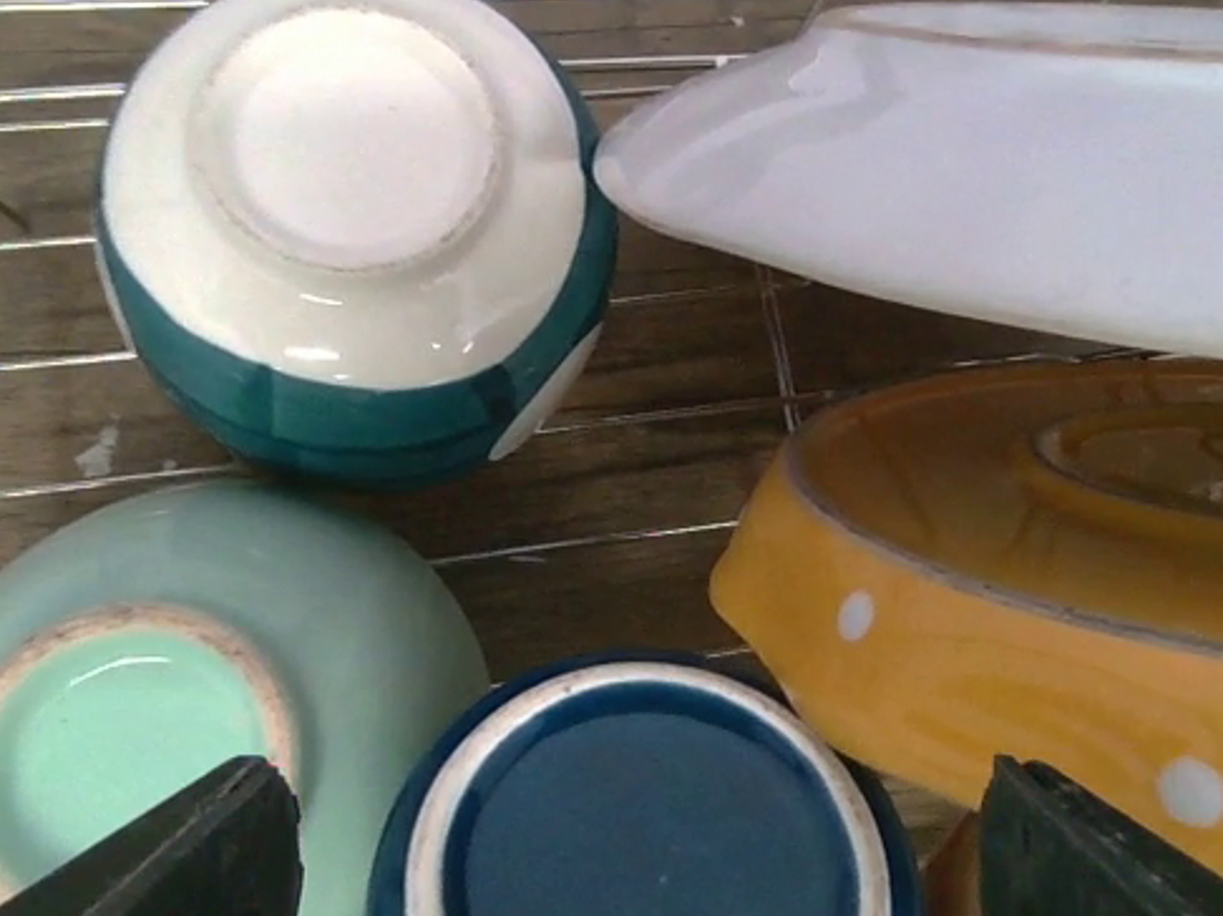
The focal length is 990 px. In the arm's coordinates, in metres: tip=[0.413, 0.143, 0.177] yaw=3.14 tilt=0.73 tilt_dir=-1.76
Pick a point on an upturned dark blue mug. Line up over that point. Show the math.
Upturned dark blue mug: at (642, 864)
Spot straight below the gripper: (581, 793)
Gap right in the image: about 0.008 m
Gap up in the image: about -0.010 m
Image right, in the arm's axes = (cos(yaw), sin(yaw)) = (cos(3.14), sin(3.14)) = (-1.000, 0.002)
Image up, in the arm's axes = (-sin(yaw), cos(yaw)) = (-0.002, -1.000)
Move = gap right * image right + gap up * image up = 0.008 * (-1.000, 0.002) + (-0.010) * (-0.002, -1.000) = (-0.008, 0.010) m
New position = tip + move = (0.413, 0.143) + (-0.008, 0.010) = (0.405, 0.153) m
Length of the move = sqrt((-0.008)^2 + 0.010^2) = 0.013 m
Lined up to begin with (within 0.02 m)? 0.013 < 0.02, so yes
